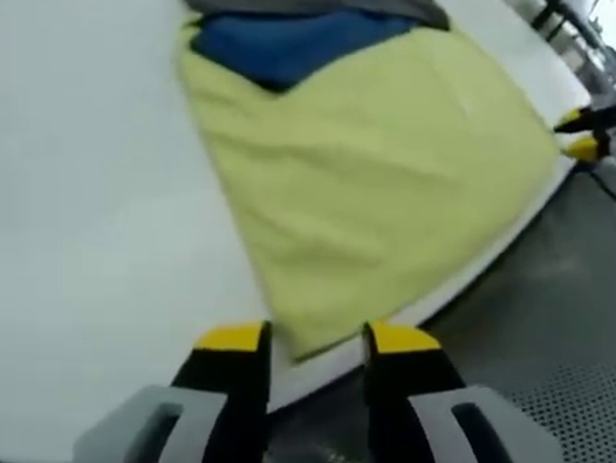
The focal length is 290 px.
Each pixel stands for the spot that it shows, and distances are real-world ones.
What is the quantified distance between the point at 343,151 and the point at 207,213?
0.084 metres

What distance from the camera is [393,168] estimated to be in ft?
0.556

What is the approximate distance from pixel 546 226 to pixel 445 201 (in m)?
0.137

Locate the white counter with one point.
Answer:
(29, 182)

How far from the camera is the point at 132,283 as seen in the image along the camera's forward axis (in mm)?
118

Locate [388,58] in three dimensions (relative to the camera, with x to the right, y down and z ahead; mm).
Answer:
(70, -148, 213)

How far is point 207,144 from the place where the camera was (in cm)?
14.8

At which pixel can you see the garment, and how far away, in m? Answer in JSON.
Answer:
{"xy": [377, 160], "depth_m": 0.169}

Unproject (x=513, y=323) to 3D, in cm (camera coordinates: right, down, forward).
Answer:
(14.4, 7.0, 16.2)

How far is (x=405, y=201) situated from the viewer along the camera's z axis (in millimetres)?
163

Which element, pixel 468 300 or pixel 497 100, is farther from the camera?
pixel 497 100

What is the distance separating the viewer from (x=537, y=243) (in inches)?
7.56

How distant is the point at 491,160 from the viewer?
0.199 m

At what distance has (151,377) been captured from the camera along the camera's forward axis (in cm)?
10.6

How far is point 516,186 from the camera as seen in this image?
197 millimetres

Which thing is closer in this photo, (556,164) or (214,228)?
(214,228)

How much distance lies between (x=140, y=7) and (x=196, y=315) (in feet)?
0.917

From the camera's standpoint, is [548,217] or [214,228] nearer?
[214,228]

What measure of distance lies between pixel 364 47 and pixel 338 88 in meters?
0.069
